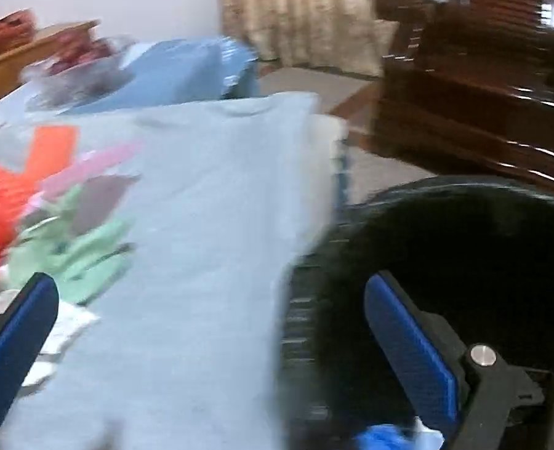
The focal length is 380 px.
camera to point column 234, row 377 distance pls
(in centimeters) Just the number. 23.0
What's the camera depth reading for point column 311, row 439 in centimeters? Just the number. 17.4
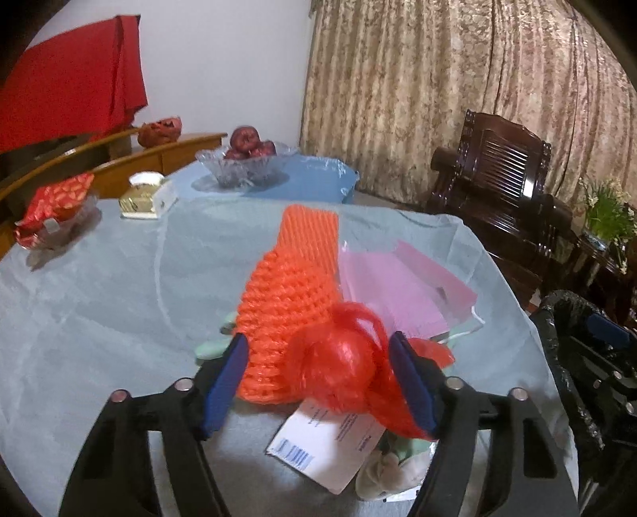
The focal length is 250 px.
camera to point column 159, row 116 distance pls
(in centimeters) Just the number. 105.6
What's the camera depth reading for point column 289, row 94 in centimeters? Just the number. 184.5
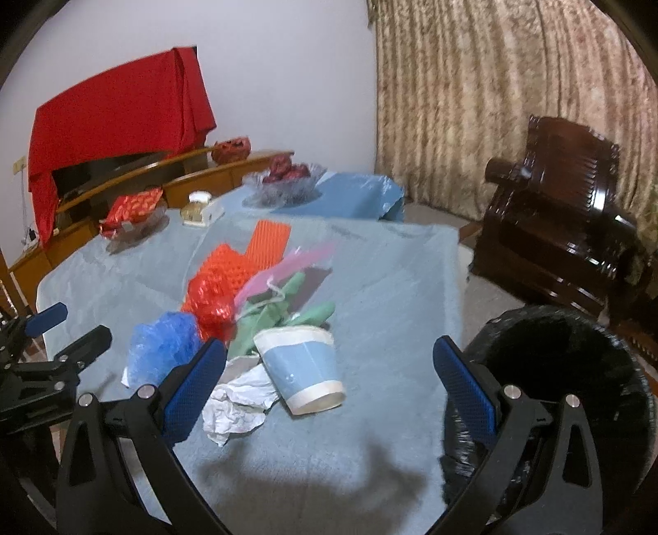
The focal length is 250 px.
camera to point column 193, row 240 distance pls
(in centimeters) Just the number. 56.3
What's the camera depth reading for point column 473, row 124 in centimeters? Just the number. 151.3
